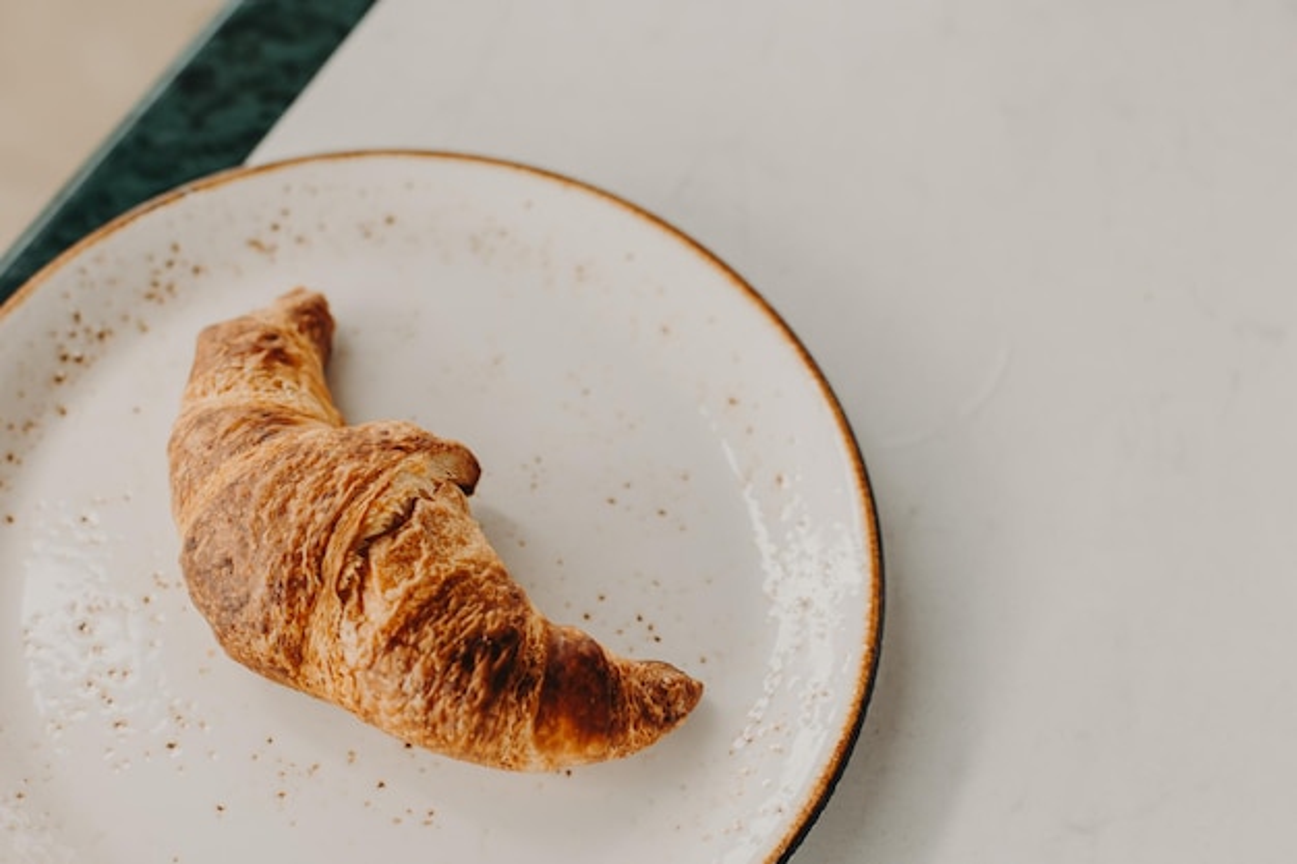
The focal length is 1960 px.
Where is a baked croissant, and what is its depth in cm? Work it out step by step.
Pixel: (380, 566)
Endpoints: (185, 388), (616, 757)
Apparent span = √((616 - 185)² + (757 - 388)²) = 567 px
True span ≈ 14.3 cm
Depth = focal length × true span / apparent span = 1960 × 14.3 / 567 = 49.4 cm
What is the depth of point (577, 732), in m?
0.49
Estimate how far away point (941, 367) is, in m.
0.61
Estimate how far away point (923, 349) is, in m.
0.61
